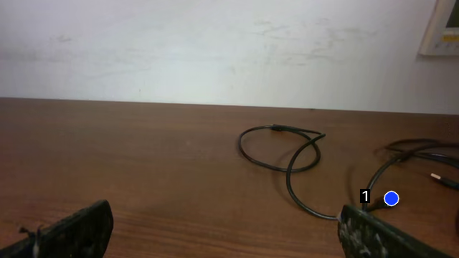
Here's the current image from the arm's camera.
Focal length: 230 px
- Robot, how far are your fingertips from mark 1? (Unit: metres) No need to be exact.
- 0.33m.
